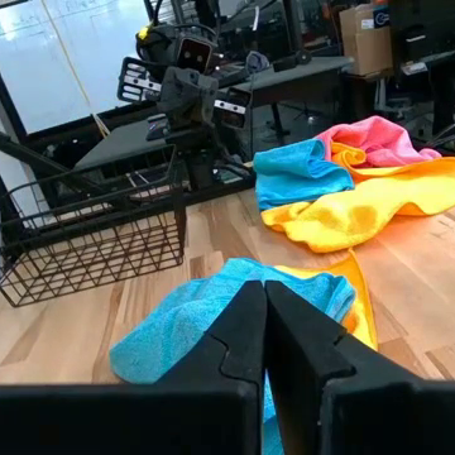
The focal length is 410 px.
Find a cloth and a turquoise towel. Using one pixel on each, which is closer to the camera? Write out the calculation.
Cloth: pixel (421, 188), depth ≈ 53.7 cm
Turquoise towel: pixel (298, 177), depth ≈ 63.5 cm
Depths: 53.7 < 63.5
Closer: cloth
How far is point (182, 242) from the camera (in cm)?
59.2
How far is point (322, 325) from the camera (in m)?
0.078
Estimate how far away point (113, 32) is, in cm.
287.1
